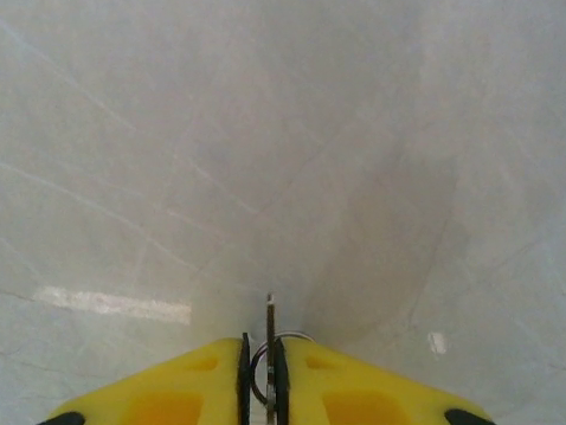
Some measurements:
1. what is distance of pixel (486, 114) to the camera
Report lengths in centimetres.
Pixel (486, 114) sits about 7.9 centimetres away.
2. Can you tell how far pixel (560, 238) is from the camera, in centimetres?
It's about 8.6 centimetres away.
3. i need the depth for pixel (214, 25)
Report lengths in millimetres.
78 millimetres from the camera.
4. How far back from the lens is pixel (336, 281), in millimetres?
Somewhere near 92 millimetres.
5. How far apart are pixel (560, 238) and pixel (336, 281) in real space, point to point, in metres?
Around 0.040 metres, point to point.
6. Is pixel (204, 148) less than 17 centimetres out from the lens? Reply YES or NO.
YES.
